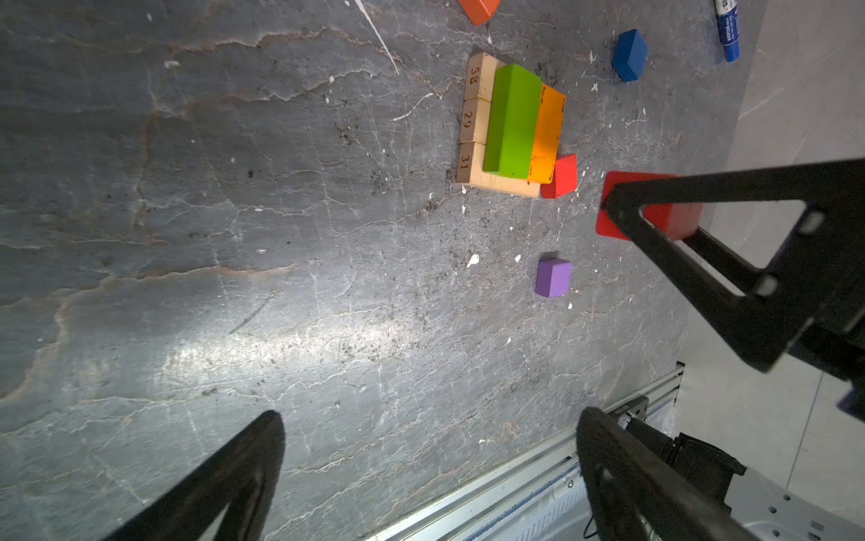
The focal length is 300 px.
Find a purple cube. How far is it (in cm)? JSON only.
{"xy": [554, 269], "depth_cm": 27.2}
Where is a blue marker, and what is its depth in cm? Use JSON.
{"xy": [731, 42], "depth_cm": 43.3}
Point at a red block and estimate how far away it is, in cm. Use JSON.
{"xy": [683, 224], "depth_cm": 15.5}
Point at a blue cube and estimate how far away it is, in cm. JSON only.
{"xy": [632, 49], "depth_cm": 28.1}
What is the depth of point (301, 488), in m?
0.184
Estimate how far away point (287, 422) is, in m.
0.171
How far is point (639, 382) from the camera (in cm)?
51.0
